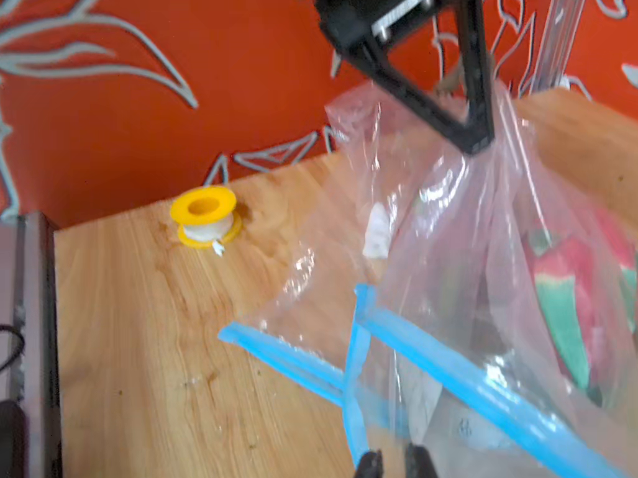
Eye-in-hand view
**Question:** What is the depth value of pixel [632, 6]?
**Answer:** 52.8 cm.

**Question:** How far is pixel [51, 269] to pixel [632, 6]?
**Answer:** 77.0 cm.

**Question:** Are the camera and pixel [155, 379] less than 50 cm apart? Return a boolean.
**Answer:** True

